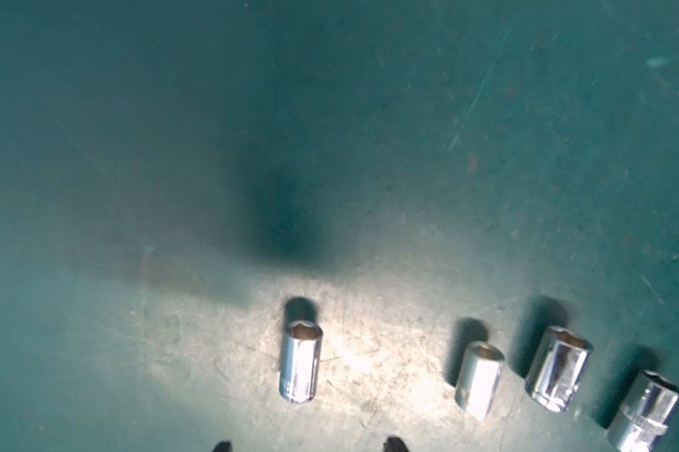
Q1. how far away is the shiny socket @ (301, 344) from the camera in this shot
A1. About 11.8 cm.

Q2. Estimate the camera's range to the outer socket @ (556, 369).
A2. About 12.4 cm.

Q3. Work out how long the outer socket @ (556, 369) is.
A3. About 2.3 cm.

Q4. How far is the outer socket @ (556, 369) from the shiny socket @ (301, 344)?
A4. About 7.7 cm.

